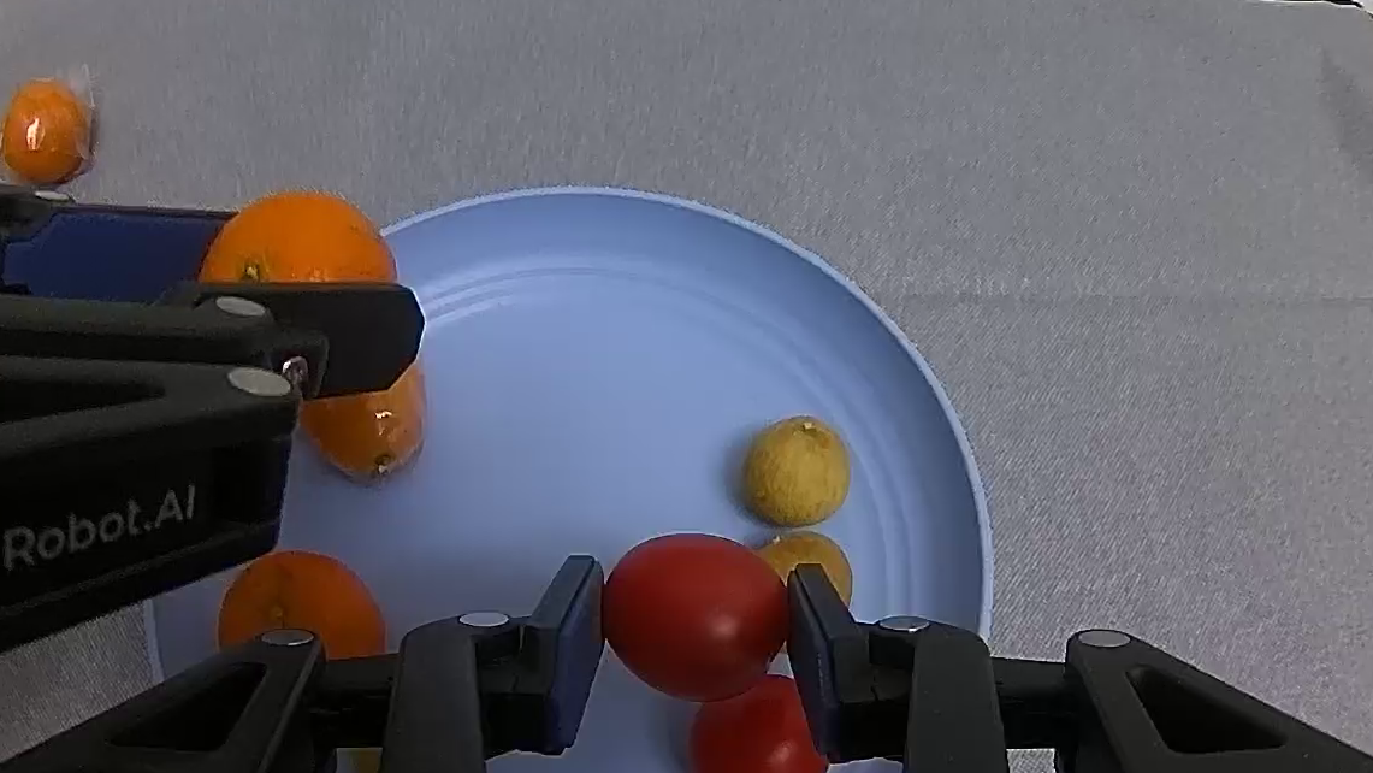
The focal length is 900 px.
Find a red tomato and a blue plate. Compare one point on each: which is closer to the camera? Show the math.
Red tomato: pixel (694, 609), depth ~ 13.0 cm
Blue plate: pixel (608, 338), depth ~ 24.4 cm
Compare the depths: 13.0 < 24.4
Closer to the camera: red tomato
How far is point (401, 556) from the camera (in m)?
0.21
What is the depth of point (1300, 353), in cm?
25.8
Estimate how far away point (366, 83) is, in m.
0.30
